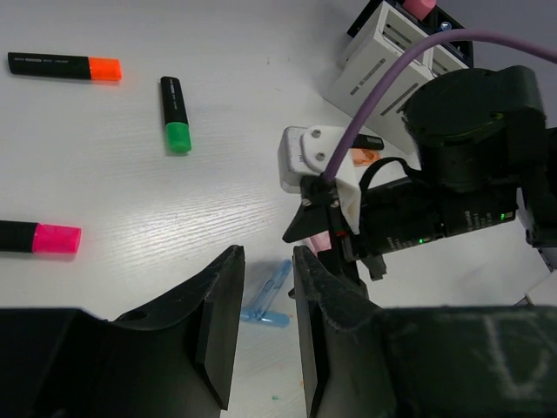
* **the spot at pixel (263, 109)-the spot at pixel (497, 110) closer to camera:** The spot at pixel (497, 110)
* **depth reading for the spot at pixel (36, 16):** 38 centimeters
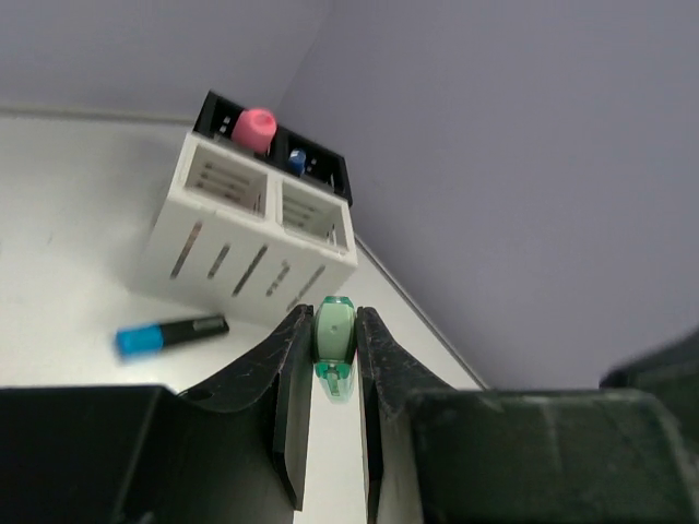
* **the spot at pixel (328, 20)-the spot at pixel (573, 167) closer to camera:** The spot at pixel (573, 167)
* **depth reading for the spot at pixel (179, 369):** 39 centimeters
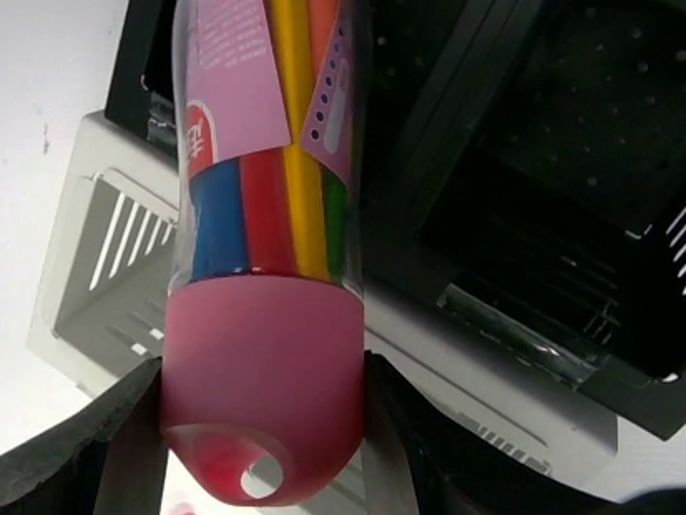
* **the spot at pixel (39, 55)-the spot at pixel (279, 289) closer to camera:** The spot at pixel (279, 289)
* **depth reading for the spot at pixel (520, 9):** 15 centimeters
